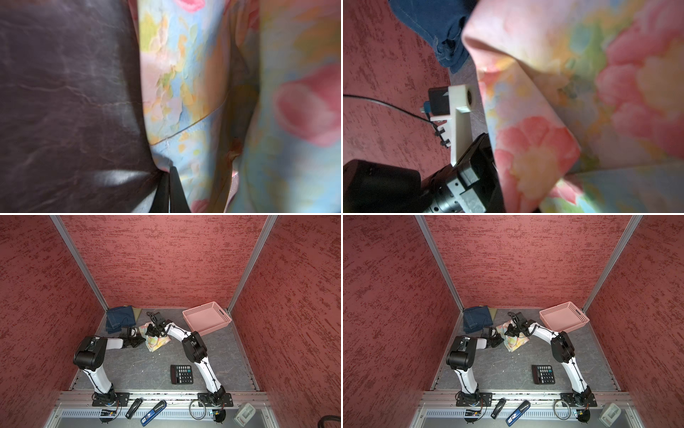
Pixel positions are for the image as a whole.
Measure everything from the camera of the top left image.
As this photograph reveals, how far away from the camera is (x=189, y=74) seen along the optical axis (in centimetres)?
8.4

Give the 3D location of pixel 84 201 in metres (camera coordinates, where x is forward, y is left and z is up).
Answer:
(0.061, 0.043, -0.046)

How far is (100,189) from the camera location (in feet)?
0.214

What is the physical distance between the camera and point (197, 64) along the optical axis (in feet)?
0.277

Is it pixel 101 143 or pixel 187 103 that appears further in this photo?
pixel 187 103

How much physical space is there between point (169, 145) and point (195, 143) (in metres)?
0.030

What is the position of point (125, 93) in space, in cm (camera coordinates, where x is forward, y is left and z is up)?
(6.9, 2.5, 0.7)

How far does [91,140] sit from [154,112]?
37mm

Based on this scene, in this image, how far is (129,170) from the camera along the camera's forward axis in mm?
76

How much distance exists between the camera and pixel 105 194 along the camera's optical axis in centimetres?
6.7

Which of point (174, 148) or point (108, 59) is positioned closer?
point (108, 59)

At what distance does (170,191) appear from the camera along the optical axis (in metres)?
0.070

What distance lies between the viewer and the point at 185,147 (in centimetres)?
10.0

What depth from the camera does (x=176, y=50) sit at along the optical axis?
71mm

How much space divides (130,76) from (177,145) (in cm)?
5.9

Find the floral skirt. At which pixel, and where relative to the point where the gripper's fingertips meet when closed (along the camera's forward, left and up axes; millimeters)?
(184, 95), offset (-8, -11, 57)

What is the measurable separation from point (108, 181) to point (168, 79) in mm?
66

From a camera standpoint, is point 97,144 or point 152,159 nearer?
point 97,144
